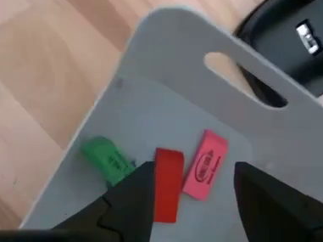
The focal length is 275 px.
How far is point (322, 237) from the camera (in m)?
0.057
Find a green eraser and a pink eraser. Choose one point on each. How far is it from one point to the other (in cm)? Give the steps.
Green eraser: at (105, 159), depth ≈ 16.9 cm
Pink eraser: at (203, 166), depth ≈ 20.4 cm
Gap across the image ≈ 6.4 cm
Depth gap = 20.4 - 16.9 = 3.5 cm
Total distance = sqrt(gap across the image^2 + depth gap^2) = sqrt(6.4^2 + 3.5^2) = 7.3 cm
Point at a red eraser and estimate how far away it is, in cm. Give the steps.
Pixel: (168, 184)
Edge pixels: (168, 222), (169, 149)
Size in the image = sqrt((169 - 168)^2 + (222 - 149)^2) = 73 px
Physical size ≈ 4.9 cm
Depth = focal length * physical size / size in the image = 275 * 4.9 / 73 = 18.5 cm
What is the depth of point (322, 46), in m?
0.258
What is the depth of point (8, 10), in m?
0.180
